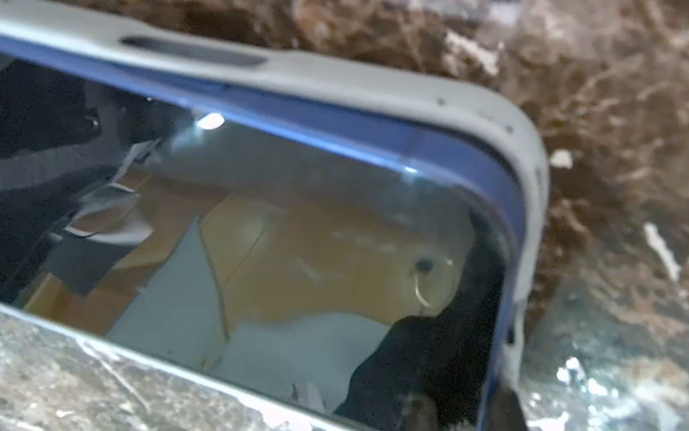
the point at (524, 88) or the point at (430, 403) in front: the point at (524, 88)
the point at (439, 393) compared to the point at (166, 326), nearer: the point at (439, 393)
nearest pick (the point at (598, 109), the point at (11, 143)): the point at (598, 109)
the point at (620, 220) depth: 2.9 inches
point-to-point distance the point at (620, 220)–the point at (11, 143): 4.6 inches
